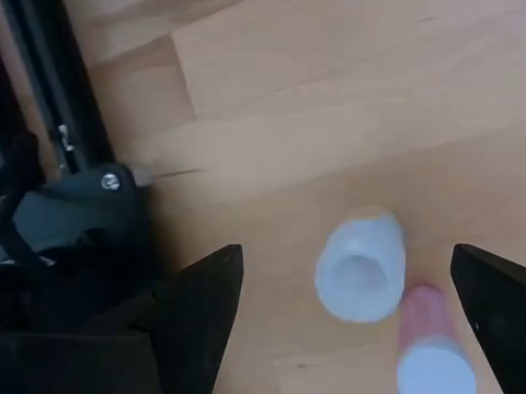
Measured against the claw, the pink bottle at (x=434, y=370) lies right.
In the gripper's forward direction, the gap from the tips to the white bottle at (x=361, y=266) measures 0.014 m.
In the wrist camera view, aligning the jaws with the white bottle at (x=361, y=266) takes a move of 0.007 m to the right and 0.010 m down.
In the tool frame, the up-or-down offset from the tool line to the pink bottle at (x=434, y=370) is 0.042 m down.
